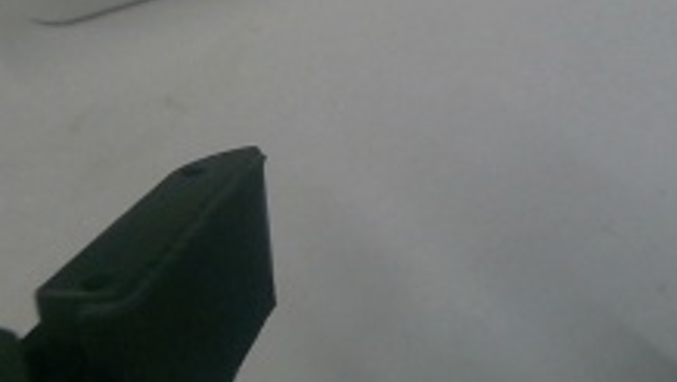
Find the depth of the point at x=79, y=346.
Looks like 6.7 centimeters.
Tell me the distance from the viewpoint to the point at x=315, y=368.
It's about 13.2 centimeters away.
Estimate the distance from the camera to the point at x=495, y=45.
Roughly 17.0 centimeters from the viewpoint.
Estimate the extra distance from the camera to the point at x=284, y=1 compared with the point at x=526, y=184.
5.2 centimeters more distance.
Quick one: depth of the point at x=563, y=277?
Estimated at 13.1 centimeters.
